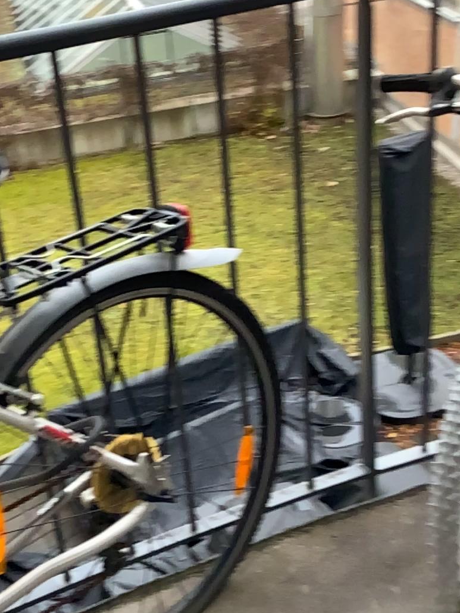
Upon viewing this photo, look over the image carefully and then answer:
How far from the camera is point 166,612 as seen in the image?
167 cm

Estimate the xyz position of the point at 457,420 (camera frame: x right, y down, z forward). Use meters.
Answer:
(0.32, 0.16, 1.37)

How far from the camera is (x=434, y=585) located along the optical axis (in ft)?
5.59

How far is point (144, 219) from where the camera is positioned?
1.41 m

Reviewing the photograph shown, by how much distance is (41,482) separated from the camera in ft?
4.73

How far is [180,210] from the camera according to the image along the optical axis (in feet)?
5.02

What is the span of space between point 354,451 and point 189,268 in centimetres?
60

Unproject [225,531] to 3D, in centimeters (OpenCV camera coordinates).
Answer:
(-1, 42, 178)

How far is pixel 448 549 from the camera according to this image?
148 centimetres

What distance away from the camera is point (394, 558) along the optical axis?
178 centimetres

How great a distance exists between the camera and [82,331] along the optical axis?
139 cm

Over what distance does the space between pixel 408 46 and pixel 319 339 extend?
0.55 metres

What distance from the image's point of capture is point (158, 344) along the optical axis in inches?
59.7

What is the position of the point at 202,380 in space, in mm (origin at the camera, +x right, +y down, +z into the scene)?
(-46, 124, 1598)
